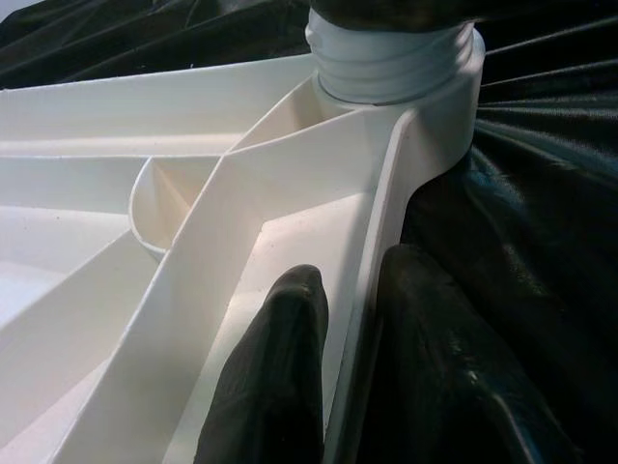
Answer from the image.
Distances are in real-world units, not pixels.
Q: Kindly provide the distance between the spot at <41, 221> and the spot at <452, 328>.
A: Around 0.223 meters.
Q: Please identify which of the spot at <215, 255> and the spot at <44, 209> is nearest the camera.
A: The spot at <215, 255>.
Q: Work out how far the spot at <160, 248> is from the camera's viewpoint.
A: Around 0.129 meters.
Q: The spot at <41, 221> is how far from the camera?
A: Around 0.208 meters.
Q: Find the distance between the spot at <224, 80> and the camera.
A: Around 0.189 meters.
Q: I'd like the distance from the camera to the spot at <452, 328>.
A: Around 0.064 meters.
